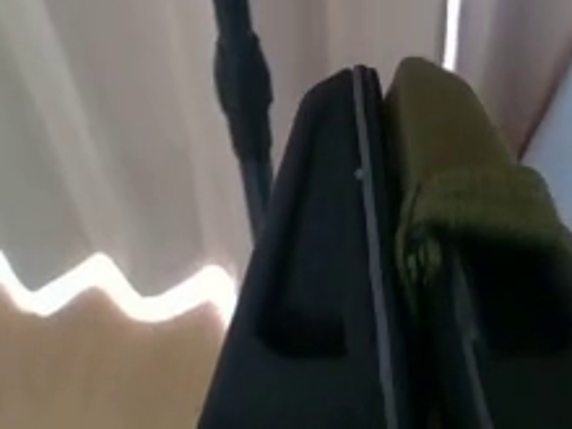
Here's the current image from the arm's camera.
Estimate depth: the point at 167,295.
Approx. 1.29 metres.
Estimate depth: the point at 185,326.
Approx. 1.26 metres.
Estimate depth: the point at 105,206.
Approx. 1.06 metres.
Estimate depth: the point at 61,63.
Approx. 0.83 metres.
